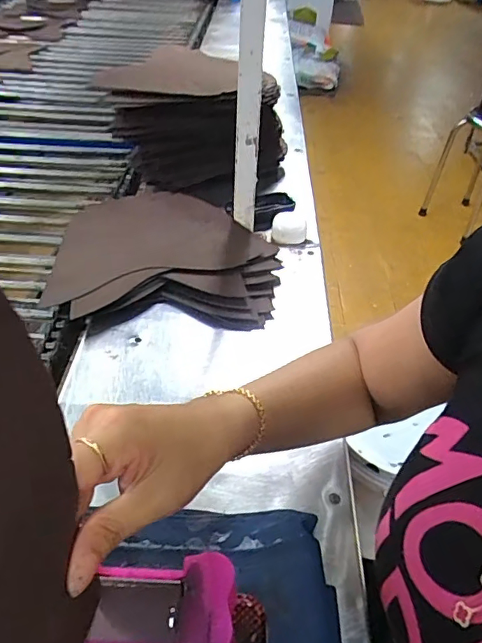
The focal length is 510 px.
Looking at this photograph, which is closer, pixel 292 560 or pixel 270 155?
pixel 292 560

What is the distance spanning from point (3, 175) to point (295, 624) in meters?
0.888

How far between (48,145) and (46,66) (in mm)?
530

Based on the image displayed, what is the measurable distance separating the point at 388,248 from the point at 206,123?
141.4 centimetres

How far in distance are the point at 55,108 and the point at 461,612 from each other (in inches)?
50.41

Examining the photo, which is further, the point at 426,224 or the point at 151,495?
the point at 426,224

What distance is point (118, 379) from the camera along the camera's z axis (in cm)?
55.7

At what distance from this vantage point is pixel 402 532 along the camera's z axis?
0.267 meters

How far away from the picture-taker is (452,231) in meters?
2.194

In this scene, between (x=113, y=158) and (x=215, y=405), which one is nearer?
(x=215, y=405)

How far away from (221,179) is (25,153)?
435 mm

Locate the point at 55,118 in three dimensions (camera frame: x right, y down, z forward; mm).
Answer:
(-423, -462, 1164)

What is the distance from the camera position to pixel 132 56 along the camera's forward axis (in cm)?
157.5

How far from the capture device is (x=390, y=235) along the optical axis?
214.5 cm

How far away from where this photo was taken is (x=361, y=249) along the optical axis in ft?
6.659

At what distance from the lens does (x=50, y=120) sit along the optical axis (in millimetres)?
1155

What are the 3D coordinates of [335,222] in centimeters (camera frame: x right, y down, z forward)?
(38.6, -40.2, 208.8)

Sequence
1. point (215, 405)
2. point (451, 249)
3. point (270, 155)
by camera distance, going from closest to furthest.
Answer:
1. point (215, 405)
2. point (270, 155)
3. point (451, 249)

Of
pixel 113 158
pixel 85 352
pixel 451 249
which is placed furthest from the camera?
pixel 451 249

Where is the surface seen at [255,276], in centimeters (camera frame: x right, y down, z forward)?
(2.0, -6.0, 68.4)

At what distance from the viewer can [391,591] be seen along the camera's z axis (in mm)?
267

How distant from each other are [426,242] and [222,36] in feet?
3.740

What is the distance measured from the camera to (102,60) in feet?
5.050
